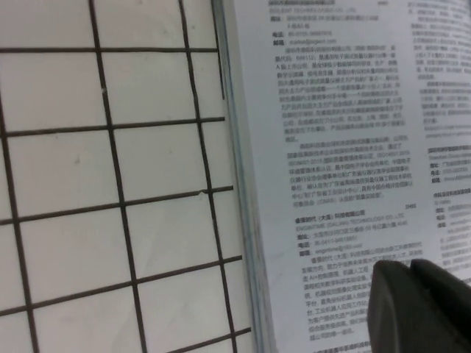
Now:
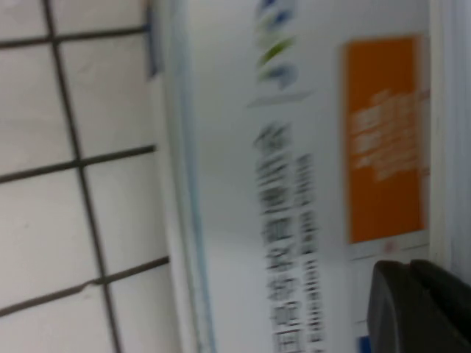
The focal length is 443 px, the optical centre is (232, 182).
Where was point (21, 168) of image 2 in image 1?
[168, 119]
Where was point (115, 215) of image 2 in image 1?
[217, 153]
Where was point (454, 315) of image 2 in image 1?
on the gripper
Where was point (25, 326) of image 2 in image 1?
[166, 211]
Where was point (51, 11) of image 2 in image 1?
[188, 30]
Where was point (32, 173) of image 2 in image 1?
[173, 123]
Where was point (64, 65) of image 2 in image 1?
[193, 62]
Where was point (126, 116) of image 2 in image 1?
[225, 95]
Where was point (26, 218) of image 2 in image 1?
[169, 148]
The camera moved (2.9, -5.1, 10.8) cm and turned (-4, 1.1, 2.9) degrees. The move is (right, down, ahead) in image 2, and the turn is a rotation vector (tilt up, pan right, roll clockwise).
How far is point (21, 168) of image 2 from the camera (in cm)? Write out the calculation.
Same point in image 1: (168, 119)
Lens distortion: small
Without the rotation = (168, 119) rotated by (4, -1.1, -2.9) degrees = (155, 90)
Disparity in x = 155 - 21 = 134 px
Pixels from centre = 155 - 232 = -77 px
Depth = (focal length * move right - pixels from centre * move ahead) / disparity = (443 * 2.9 - (-77) * 10.8) / 134 = (1284.7 - (-831.6)) / 134 = 2116.3 / 134 = 15.8 cm
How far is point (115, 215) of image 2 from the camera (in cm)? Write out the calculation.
Same point in image 1: (217, 153)
Lens distortion: small
Without the rotation = (217, 153) rotated by (4, -1.1, -2.9) degrees = (206, 123)
Disparity in y = 123 - 215 = -92 px
Pixels from centre = 123 - 182 = -59 px
Depth = (focal length * move down - pixels from centre * move ahead) / disparity = (443 * (-5.1) - (-59) * 10.8) / (-92) = (-2259.3 - (-637.2)) / (-92) = -1622.1 / (-92) = 17.6 cm
